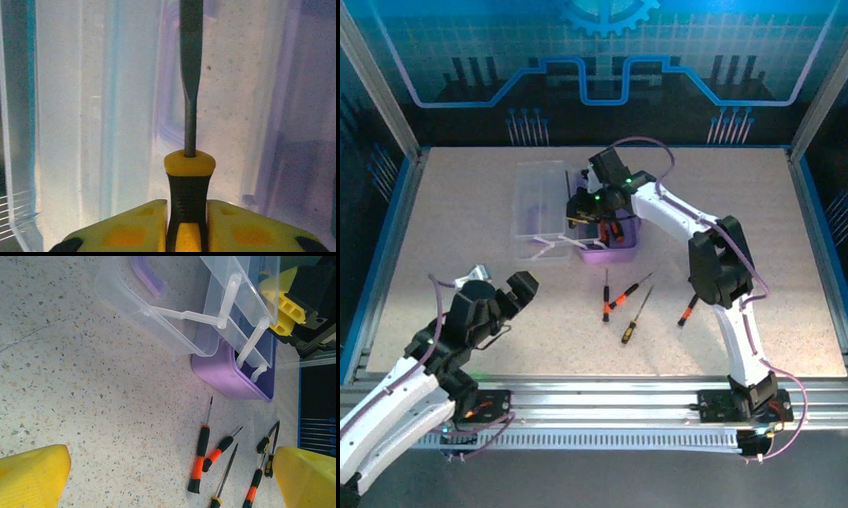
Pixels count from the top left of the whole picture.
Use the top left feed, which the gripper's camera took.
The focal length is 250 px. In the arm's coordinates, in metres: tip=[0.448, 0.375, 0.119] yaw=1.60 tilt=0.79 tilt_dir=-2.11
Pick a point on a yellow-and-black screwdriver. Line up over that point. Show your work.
Yellow-and-black screwdriver: pixel (189, 163)
Spot straight below the gripper: (281, 162)
Offset right in the image ~ 0.008 m (as if seen from straight overhead; perspective puts the point's pixel left of the landing spot)
Offset up in the image ~ 0.022 m
Image right, in the arm's axes = (cos(yaw), sin(yaw)) = (cos(1.60), sin(1.60)) = (-0.029, 1.000)
Image up, in the arm's axes = (-sin(yaw), cos(yaw)) = (-1.000, -0.029)
Move = offset right * image right + offset up * image up = 0.008 * (-0.029, 1.000) + 0.022 * (-1.000, -0.029) = (-0.022, 0.007) m
New position = tip + move = (0.448, 0.375) + (-0.022, 0.007) = (0.426, 0.382) m
Length of the move = sqrt((-0.022)**2 + 0.007**2) = 0.023 m
Lined up already (within 0.02 m)? 0.023 >= 0.02, so no
